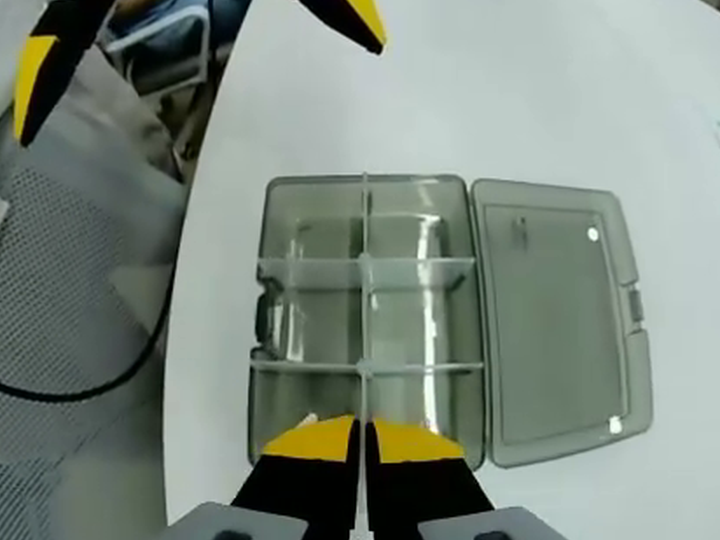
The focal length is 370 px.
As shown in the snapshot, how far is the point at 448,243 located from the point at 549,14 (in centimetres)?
35.4

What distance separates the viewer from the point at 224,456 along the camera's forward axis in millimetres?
201

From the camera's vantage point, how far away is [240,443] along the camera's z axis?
203 millimetres

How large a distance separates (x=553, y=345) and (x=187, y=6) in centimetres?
101.3

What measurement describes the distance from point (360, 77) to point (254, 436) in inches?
11.23

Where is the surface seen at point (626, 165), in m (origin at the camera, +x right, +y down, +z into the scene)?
(0.235, -0.090, 0.255)

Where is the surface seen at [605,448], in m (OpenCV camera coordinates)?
(0.164, 0.122, 0.188)

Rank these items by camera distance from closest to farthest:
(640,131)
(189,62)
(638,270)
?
1. (638,270)
2. (640,131)
3. (189,62)

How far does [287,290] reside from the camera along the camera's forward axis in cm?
23.1

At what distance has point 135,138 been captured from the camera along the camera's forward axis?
0.30 meters

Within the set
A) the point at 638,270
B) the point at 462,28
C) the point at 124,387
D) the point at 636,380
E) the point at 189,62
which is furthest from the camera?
the point at 189,62

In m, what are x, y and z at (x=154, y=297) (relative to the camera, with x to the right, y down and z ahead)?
(-0.148, 0.021, 0.238)

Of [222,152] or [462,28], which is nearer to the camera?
[222,152]

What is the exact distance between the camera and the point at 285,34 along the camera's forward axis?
321 mm

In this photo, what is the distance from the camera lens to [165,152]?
0.38 m

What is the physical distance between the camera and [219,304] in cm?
23.3

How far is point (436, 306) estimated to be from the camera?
0.739 ft

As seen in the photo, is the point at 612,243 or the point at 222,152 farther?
the point at 222,152

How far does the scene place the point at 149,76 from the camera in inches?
31.34

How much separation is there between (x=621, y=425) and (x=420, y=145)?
0.789ft

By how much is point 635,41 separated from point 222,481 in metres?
0.64

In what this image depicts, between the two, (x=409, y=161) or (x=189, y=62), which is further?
(x=189, y=62)

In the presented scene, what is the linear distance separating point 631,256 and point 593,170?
0.306 feet
